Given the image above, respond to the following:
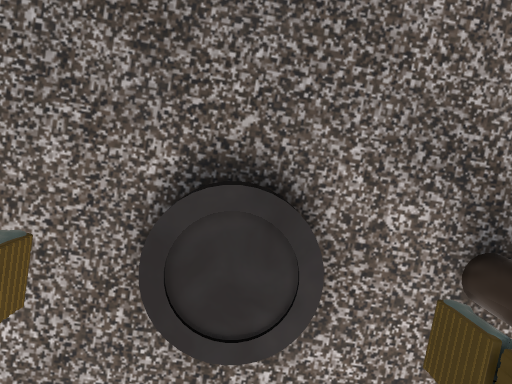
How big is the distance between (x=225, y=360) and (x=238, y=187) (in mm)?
105

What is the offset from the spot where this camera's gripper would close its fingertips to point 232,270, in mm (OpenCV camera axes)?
(-5, -1, 71)

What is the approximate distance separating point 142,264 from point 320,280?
0.106m

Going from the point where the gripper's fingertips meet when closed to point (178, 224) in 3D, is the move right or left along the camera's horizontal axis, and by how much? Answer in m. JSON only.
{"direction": "left", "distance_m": 0.035}

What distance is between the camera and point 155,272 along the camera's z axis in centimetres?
26.0

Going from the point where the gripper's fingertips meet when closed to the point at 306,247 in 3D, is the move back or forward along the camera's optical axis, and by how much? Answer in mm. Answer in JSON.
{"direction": "forward", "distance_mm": 68}

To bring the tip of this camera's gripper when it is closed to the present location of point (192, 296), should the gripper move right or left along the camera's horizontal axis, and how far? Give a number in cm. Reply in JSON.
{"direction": "left", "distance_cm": 2.9}

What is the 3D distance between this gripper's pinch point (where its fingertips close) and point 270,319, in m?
0.082

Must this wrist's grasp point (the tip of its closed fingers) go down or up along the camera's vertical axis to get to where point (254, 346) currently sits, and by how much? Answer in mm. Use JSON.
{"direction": "down", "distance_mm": 45}

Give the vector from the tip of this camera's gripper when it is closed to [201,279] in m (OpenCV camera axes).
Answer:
(-0.023, 0.004, 0.070)

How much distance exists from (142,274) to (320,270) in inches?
4.14

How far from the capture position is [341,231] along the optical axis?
11.47 inches

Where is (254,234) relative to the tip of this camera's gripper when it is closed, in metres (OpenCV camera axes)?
(0.009, -0.023, 0.069)

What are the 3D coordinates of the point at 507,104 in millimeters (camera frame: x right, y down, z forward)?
(163, -57, 287)

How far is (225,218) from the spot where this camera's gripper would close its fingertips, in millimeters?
75

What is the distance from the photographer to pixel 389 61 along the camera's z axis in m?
0.281

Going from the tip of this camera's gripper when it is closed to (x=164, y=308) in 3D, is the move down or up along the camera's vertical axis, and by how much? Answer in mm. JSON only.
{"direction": "down", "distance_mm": 21}

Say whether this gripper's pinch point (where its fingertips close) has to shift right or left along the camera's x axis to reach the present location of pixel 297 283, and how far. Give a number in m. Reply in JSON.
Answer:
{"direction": "right", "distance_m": 0.034}

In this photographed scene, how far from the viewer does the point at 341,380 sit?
302 millimetres

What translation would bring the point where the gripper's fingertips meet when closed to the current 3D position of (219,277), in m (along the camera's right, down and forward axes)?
(-0.012, 0.003, 0.071)
